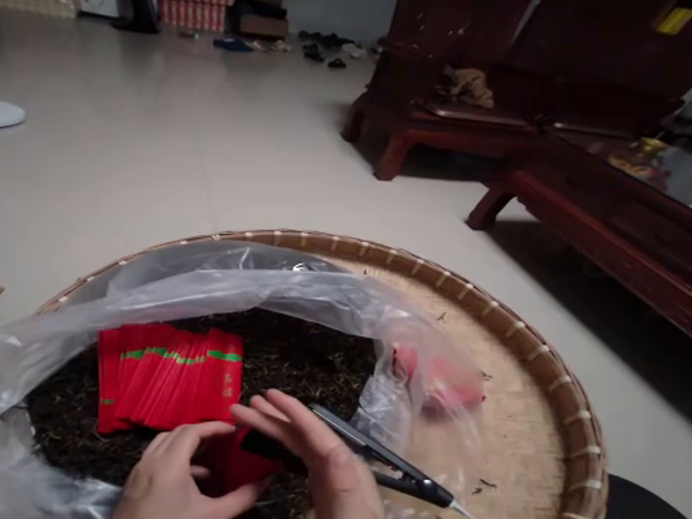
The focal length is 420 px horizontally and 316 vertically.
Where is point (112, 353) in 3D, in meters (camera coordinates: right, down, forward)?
(-0.216, 0.114, 0.355)

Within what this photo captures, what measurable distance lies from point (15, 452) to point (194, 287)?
0.241m

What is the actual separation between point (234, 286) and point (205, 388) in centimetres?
13.9

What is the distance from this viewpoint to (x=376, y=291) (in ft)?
1.474

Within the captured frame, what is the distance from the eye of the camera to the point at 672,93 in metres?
2.990

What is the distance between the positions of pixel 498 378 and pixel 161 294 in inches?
19.34

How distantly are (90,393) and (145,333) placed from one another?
85 millimetres

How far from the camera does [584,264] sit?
1.662m

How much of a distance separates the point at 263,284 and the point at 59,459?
267 millimetres

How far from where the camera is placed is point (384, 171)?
6.953 feet

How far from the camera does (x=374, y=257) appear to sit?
2.481ft

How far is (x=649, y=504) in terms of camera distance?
3.245 ft

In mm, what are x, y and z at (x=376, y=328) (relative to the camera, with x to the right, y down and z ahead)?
(31, 100, 457)

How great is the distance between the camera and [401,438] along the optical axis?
17.46 inches

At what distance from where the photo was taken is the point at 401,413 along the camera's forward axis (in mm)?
454

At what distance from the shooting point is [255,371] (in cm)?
44.6

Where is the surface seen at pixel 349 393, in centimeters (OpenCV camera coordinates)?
(0.3, 19.6, 45.1)

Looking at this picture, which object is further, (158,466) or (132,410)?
(132,410)

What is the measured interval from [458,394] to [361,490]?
0.272 metres
